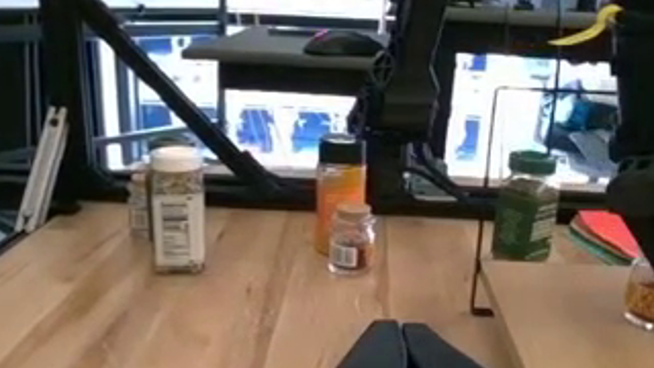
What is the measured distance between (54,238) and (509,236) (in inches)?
17.62

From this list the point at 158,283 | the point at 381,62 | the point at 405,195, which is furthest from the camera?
the point at 405,195

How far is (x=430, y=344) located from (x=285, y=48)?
3.515ft

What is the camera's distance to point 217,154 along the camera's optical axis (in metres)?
0.76

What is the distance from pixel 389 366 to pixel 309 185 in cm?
71.1

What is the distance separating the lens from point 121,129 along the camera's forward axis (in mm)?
809

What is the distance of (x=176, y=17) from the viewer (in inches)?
121.49

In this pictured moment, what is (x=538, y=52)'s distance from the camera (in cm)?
106.6

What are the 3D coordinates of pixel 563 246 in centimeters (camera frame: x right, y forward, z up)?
(24.4, 67.6, -6.5)

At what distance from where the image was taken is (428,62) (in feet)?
2.24

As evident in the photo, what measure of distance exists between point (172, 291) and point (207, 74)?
73.2 cm

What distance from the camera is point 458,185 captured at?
83.0 centimetres

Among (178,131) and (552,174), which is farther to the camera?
(178,131)

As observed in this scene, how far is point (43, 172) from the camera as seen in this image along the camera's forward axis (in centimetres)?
72.1

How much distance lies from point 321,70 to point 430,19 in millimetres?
424

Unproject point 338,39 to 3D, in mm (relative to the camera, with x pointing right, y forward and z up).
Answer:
(19, 1132, 239)

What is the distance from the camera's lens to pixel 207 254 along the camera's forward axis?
63.4cm

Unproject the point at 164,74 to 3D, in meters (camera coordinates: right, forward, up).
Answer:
(-0.178, 0.743, 0.119)

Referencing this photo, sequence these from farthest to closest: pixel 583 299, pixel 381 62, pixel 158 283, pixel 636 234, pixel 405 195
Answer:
pixel 405 195 > pixel 381 62 > pixel 158 283 > pixel 583 299 > pixel 636 234

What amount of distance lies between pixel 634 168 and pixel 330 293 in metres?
0.28

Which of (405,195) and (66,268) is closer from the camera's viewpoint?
(66,268)

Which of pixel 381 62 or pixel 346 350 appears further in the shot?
pixel 381 62

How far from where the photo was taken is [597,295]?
1.507 feet
